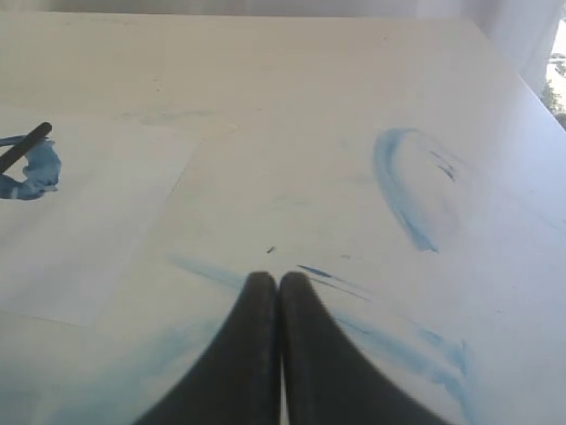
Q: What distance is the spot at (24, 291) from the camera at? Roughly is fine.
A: The distance from the camera to the spot at (24, 291) comes out to 0.33 metres.
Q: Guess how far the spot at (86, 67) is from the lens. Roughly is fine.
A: The camera is separated from the spot at (86, 67) by 0.56 metres.
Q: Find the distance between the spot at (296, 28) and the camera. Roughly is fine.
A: From the viewpoint of this photo, the spot at (296, 28) is 0.67 metres away.
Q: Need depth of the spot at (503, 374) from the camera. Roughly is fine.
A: The camera is separated from the spot at (503, 374) by 0.30 metres.
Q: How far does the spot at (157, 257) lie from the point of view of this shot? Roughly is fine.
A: The spot at (157, 257) sits 0.35 metres from the camera.
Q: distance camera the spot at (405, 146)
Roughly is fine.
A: The range from the camera to the spot at (405, 146) is 0.47 metres.
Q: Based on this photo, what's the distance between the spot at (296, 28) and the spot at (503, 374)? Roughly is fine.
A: The spot at (296, 28) and the spot at (503, 374) sit about 0.50 metres from each other.
